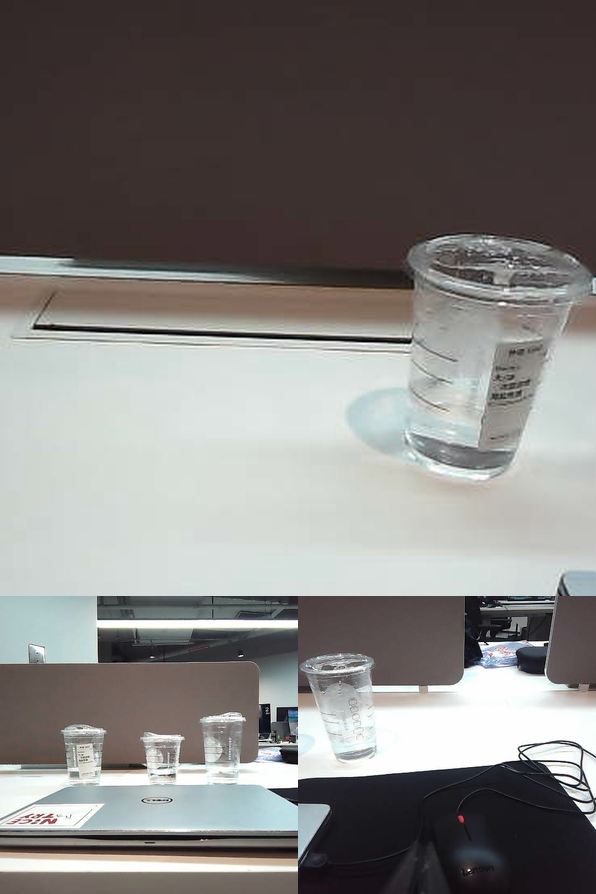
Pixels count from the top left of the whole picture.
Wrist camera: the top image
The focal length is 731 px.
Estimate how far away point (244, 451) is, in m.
0.458
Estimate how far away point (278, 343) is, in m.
0.608
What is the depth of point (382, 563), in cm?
36.8
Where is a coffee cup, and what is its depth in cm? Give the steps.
Pixel: (490, 364)
Edges: (494, 476), (499, 238)
Span in the image = sqrt((499 - 494)^2 + (476 - 238)^2) = 238 px
Physical span: about 13.8 cm
Distance from the camera = focal length * physical span / span in the image = 731 * 13.8 / 238 = 42.4 cm
